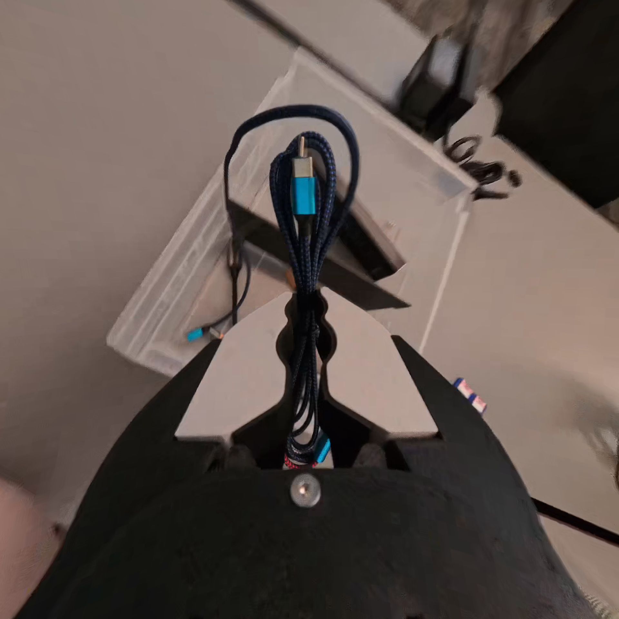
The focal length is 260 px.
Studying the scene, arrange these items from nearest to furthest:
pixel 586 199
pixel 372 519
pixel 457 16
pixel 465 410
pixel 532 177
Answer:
pixel 372 519 → pixel 465 410 → pixel 532 177 → pixel 586 199 → pixel 457 16

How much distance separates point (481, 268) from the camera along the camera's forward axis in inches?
17.02

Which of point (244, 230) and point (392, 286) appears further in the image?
point (392, 286)

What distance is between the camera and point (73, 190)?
250 mm

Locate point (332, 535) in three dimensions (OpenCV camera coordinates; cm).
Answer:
(0.4, 3.8, 4.4)

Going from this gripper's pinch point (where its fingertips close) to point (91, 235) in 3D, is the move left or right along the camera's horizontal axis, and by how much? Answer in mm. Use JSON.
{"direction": "left", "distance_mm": 209}

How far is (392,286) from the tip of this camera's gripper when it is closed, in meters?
0.188

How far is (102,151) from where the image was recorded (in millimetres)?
261

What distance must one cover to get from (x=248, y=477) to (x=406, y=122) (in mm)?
482

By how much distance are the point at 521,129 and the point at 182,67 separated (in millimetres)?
678

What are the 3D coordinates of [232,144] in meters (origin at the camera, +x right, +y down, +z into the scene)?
(-0.049, -0.104, 0.164)

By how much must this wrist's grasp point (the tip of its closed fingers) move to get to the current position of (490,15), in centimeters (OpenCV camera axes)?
(114.2, -184.8, 149.5)

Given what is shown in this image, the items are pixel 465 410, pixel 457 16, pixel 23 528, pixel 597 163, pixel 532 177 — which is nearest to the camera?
pixel 465 410

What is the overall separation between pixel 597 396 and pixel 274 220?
657mm

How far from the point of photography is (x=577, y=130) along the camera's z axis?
552 mm

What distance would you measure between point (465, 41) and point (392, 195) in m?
2.063

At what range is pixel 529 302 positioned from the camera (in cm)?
45.6

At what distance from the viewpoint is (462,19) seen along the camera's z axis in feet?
5.108

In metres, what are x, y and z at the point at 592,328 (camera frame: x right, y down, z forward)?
(0.541, 0.036, 0.498)

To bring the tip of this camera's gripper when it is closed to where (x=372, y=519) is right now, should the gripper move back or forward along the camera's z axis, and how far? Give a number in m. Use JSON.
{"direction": "back", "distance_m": 0.099}

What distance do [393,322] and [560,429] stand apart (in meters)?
0.428

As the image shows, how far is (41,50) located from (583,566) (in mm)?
996

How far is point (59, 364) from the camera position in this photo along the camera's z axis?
23.1 centimetres

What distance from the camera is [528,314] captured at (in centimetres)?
45.3

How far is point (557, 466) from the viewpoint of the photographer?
17.04 inches

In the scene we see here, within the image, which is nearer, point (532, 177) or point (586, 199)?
point (532, 177)

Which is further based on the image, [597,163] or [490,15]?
[490,15]
